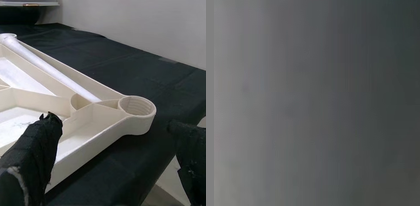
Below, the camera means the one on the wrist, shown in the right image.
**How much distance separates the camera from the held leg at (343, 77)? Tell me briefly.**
Close to 4.7 cm.

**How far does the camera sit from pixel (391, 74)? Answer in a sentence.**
The depth is 4.6 cm.

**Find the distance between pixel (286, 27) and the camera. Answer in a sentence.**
That's 4.5 cm.

